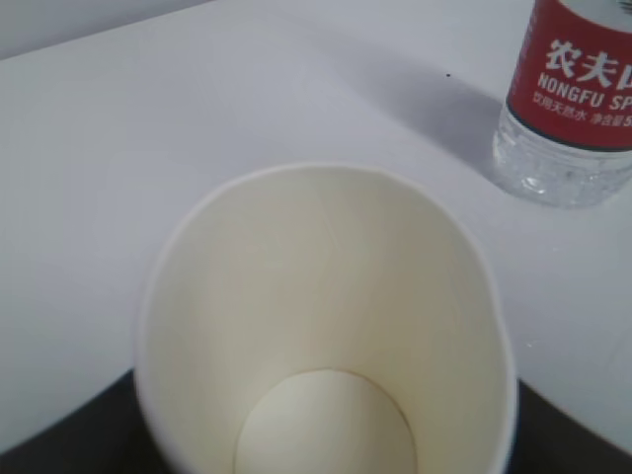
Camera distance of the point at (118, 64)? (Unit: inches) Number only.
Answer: 12.9
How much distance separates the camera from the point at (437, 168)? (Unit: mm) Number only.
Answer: 243
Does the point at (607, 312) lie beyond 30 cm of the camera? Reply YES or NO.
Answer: NO
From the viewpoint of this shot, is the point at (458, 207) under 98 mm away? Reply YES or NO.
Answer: NO
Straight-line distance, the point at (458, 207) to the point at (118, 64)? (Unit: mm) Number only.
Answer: 245
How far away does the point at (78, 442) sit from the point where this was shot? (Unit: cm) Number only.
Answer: 7.1
